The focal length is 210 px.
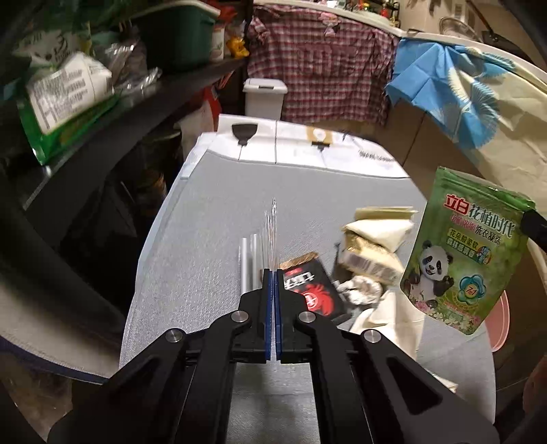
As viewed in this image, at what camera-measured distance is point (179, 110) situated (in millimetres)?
439

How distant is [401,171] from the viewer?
0.406 meters

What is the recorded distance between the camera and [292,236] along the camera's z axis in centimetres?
25.9

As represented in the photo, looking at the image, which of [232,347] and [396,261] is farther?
[396,261]

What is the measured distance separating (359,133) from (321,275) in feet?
4.016

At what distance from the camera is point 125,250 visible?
0.325 meters

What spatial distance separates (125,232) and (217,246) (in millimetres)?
251

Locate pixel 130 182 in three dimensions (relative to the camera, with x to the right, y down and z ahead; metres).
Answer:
(-0.294, -0.083, 0.353)

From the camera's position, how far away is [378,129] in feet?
3.511

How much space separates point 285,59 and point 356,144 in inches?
29.86

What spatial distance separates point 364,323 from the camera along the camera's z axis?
0.575 ft

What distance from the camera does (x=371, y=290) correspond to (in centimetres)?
19.4

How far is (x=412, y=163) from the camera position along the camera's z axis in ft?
2.601

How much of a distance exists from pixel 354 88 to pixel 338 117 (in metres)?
0.200

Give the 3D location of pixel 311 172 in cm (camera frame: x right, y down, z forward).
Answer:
(6.6, -8.9, 36.3)

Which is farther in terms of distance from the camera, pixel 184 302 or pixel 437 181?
pixel 184 302

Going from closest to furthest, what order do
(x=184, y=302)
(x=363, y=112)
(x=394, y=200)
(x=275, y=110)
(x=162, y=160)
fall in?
(x=184, y=302) → (x=394, y=200) → (x=162, y=160) → (x=275, y=110) → (x=363, y=112)

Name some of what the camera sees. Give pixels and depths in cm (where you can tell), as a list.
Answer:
- grey table [212, 259]: 21.7 cm
- crumpled foil ball [359, 290]: 20.2 cm
- clear plastic wrapper [269, 232]
- green panda detergent pouch [461, 249]
